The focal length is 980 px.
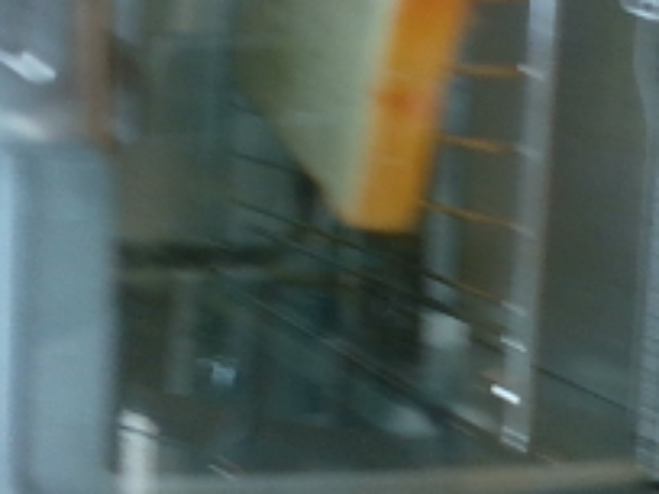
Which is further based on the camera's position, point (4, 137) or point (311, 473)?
point (311, 473)

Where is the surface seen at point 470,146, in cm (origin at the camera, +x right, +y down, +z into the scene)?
(3.5, -2.5, 24.6)

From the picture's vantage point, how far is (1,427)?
208 mm

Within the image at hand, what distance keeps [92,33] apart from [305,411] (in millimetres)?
138

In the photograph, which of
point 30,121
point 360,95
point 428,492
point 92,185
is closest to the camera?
point 30,121

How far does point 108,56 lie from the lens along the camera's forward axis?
15.8 centimetres

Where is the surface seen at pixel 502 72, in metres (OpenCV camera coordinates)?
(0.042, -0.042, 0.234)

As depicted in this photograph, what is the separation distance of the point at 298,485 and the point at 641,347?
0.100 metres

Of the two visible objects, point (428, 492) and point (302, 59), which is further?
point (302, 59)

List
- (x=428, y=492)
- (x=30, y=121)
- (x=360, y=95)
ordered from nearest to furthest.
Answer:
(x=30, y=121) → (x=428, y=492) → (x=360, y=95)

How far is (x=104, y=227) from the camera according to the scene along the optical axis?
0.204 metres

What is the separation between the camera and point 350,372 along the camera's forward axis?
0.294 m

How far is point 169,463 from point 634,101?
5.53 inches

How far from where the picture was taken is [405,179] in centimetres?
25.9

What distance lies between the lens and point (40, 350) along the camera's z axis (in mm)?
206

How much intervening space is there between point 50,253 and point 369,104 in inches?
3.54

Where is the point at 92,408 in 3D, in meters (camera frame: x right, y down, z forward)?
(-0.048, 0.033, 0.210)

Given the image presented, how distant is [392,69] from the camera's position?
24.6 cm

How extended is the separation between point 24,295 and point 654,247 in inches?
6.00

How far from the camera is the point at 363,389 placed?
0.919ft

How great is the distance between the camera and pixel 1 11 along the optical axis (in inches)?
5.72

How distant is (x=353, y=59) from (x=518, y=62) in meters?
0.047

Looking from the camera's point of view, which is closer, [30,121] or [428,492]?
[30,121]
